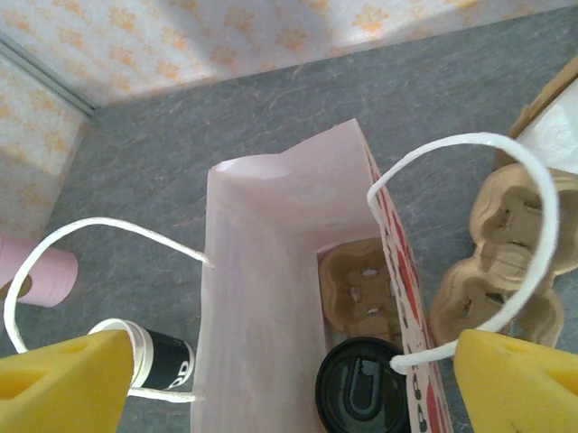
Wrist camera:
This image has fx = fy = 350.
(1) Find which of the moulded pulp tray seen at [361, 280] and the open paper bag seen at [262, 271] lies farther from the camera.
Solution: The more distant is the moulded pulp tray.
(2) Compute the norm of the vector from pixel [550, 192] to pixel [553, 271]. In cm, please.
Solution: Around 29 cm.
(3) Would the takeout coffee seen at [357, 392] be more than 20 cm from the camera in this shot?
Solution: yes
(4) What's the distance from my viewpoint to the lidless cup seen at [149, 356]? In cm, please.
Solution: 40 cm or so.
